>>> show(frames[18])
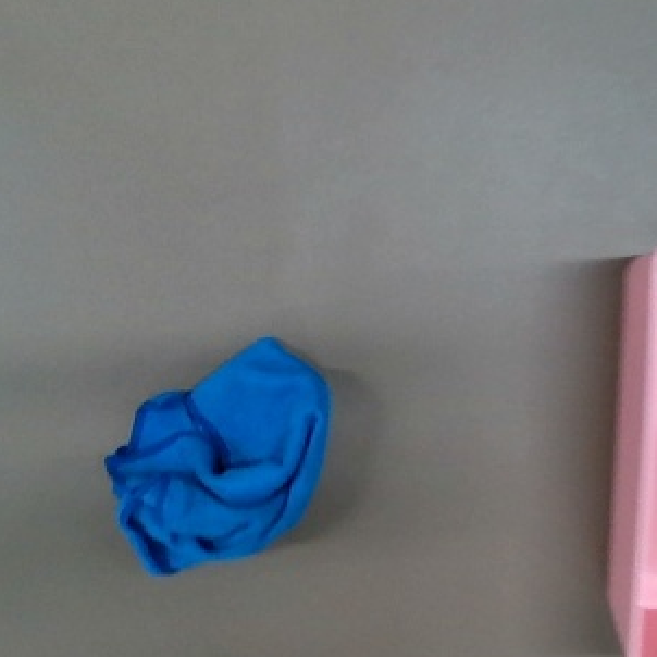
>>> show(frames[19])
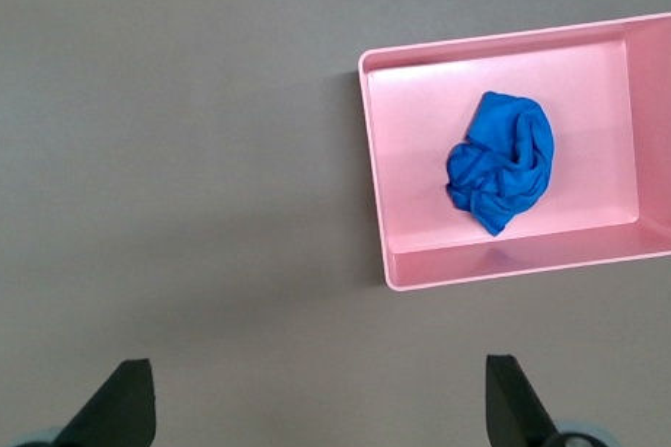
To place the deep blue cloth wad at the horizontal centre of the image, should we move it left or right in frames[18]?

right

